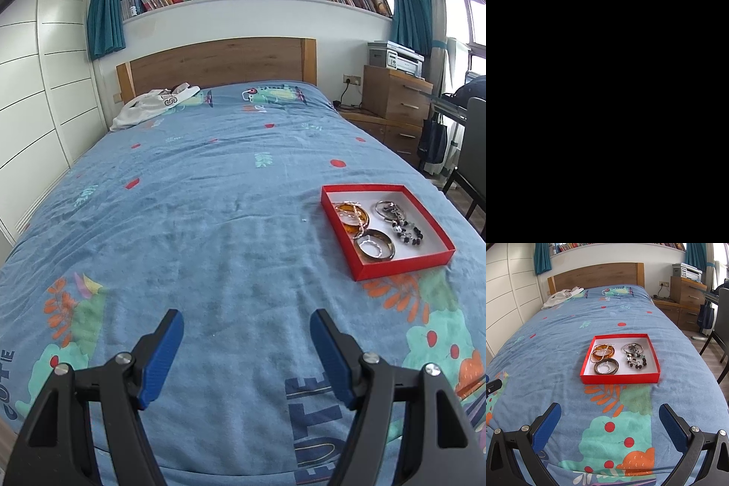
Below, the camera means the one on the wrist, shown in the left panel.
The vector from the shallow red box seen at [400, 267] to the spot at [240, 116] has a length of 37.2 inches.
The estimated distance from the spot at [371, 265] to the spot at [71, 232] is 24.0 inches.
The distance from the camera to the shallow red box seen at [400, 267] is 11.0 inches.
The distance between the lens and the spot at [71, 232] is 17.2 inches.
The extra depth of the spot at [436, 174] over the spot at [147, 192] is 35.7 inches.
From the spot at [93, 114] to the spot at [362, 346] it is 86.8 inches.
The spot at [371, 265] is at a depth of 10.7 inches.
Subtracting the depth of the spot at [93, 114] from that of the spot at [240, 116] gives -18.0 inches.
